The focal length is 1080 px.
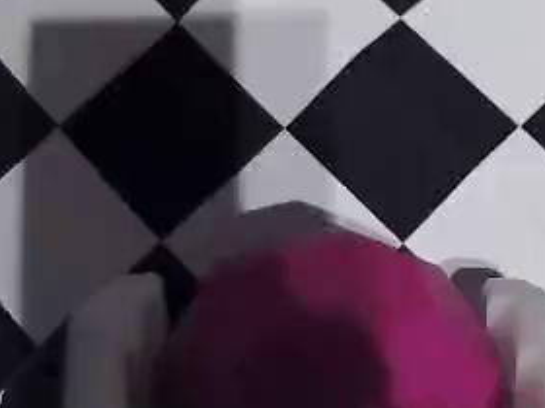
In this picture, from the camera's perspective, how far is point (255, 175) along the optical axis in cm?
12.9

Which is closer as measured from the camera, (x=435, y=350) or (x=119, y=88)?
(x=435, y=350)

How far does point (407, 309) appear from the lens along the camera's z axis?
10.3cm

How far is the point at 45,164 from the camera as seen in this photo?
0.431 feet

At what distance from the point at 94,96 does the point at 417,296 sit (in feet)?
0.170

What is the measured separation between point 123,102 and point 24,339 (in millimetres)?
32

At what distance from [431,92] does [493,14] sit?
0.013 meters

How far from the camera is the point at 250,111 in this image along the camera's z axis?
0.131 metres

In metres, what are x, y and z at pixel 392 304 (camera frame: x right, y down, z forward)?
(0.011, 0.010, 0.103)

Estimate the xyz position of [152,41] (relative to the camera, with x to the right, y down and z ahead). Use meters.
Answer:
(-0.015, -0.020, 0.134)

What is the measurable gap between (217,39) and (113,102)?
1.5 cm

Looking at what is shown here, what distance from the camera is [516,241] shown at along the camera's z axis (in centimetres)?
12.3

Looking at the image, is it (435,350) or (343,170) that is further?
(343,170)

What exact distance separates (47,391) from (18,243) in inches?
1.49

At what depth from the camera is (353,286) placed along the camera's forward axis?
10.4 cm

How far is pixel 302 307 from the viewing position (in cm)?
10.2

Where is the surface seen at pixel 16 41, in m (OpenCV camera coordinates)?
(-0.034, -0.021, 0.136)

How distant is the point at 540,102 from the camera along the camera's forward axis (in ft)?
0.419

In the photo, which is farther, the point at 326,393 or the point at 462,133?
the point at 462,133

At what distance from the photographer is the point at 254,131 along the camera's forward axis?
130 millimetres

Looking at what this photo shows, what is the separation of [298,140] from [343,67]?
0.036 feet
